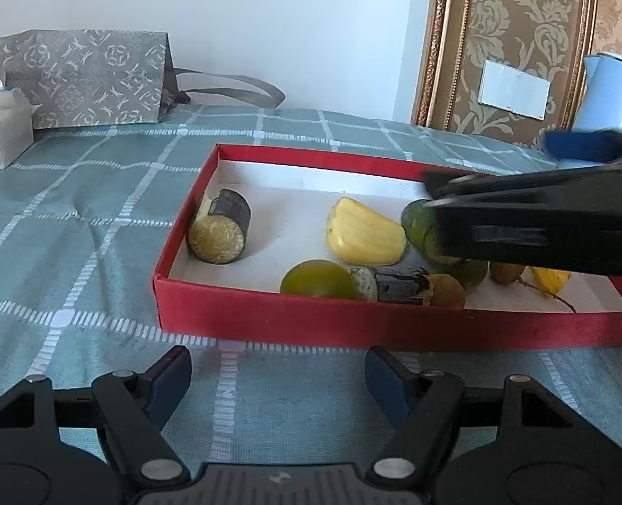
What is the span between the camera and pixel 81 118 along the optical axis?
40.3cm

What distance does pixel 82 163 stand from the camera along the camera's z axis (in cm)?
33.7

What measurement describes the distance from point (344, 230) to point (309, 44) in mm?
594

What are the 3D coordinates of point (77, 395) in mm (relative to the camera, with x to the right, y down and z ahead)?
(-57, 35, 81)

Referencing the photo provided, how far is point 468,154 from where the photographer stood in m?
0.537

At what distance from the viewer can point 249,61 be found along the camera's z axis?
0.692 meters

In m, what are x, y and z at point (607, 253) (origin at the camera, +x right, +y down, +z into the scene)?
(0.085, 0.000, 0.090)

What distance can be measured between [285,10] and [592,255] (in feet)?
2.387

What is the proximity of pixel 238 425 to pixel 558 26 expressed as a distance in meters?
0.903

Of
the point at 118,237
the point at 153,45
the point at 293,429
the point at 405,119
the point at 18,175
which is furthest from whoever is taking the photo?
the point at 405,119

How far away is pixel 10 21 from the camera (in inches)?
21.32

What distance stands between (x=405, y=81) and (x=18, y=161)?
0.667 meters

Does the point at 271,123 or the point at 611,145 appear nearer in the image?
the point at 611,145

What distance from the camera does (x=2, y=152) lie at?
30.6cm

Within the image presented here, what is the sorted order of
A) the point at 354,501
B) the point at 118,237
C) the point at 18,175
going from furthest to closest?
1. the point at 18,175
2. the point at 118,237
3. the point at 354,501

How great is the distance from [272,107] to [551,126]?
612 millimetres

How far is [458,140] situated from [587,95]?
24.1 centimetres

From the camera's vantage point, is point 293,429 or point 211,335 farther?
point 211,335

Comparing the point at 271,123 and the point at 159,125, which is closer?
the point at 159,125

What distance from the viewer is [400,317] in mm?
174

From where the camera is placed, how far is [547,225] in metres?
0.102

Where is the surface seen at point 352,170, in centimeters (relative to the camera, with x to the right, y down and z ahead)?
(3.6, -7.0, 33.3)

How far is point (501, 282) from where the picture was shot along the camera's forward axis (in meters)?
0.253
